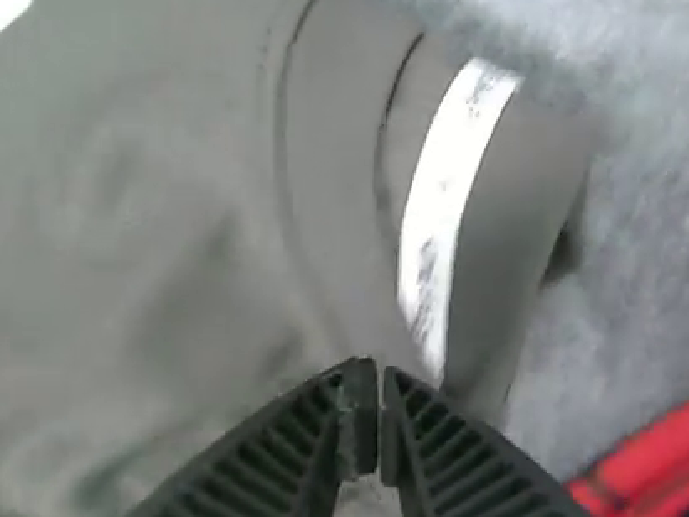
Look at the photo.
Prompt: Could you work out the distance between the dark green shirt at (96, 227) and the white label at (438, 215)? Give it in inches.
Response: roughly 2.8 inches

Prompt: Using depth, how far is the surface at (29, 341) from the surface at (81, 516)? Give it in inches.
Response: roughly 1.7 inches

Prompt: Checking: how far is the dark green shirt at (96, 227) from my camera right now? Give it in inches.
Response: roughly 6.5 inches

